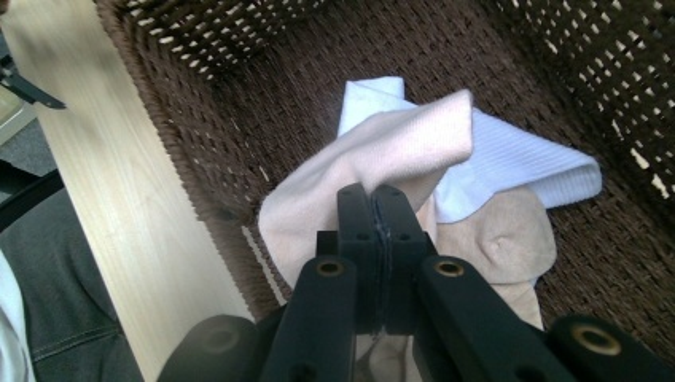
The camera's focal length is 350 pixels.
**is the white cloth at pixel (510, 167) behind the spot at (21, 166) depth-wise
Options: No | Yes**
No

**Which has the lower depth value, the pink cloth at pixel (382, 156) or the spot at (397, 311)?
Options: the pink cloth at pixel (382, 156) | the spot at (397, 311)**
the spot at (397, 311)

**Tell me which of the spot at (524, 280) and the spot at (72, 94) sits nearer to the lens.
Options: the spot at (72, 94) | the spot at (524, 280)**
the spot at (524, 280)

**Estimate the camera's range to the spot at (565, 167).
Options: 43.1 centimeters | 12.0 centimeters | 22.8 centimeters | 81.6 centimeters**
22.8 centimeters

**How much distance separates the camera from the spot at (464, 206)?
Options: 5.4 centimeters | 24.3 centimeters | 11.4 centimeters**
24.3 centimeters

